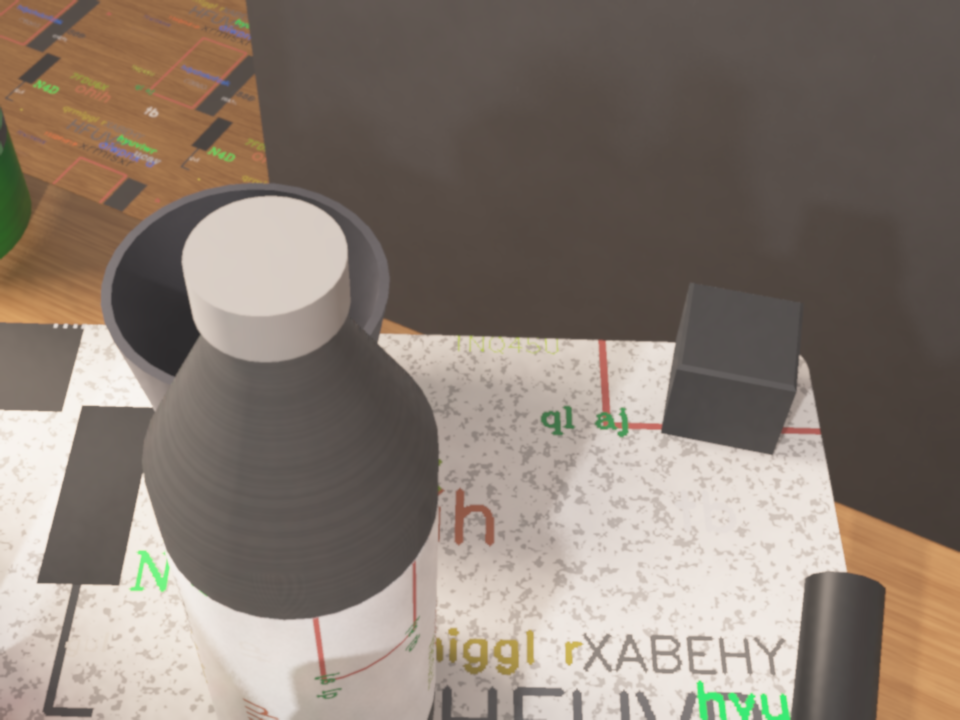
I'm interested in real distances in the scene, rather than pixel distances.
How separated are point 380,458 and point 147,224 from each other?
0.580 ft

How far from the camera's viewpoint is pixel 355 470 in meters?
0.258

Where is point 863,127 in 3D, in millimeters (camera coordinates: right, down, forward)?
(220, -133, 734)

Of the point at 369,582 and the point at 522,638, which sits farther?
the point at 522,638

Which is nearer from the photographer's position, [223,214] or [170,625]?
[223,214]

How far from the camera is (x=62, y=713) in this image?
0.388 m

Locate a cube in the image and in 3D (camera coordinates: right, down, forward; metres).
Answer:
[733, 369], at (0.085, 0.003, 0.428)

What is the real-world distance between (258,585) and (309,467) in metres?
0.032

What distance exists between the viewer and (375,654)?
0.304 metres

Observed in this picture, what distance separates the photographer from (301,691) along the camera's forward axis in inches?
12.07

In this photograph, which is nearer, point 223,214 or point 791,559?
point 223,214

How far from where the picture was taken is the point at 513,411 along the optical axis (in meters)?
0.464

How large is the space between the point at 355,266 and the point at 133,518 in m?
0.114

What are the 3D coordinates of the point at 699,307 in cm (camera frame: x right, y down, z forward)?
(7.6, -1.8, 44.5)

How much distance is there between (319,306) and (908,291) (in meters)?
0.649

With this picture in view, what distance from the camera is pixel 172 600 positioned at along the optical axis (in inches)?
16.24

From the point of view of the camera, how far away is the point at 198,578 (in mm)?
276

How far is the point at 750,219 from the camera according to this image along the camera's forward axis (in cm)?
82.2
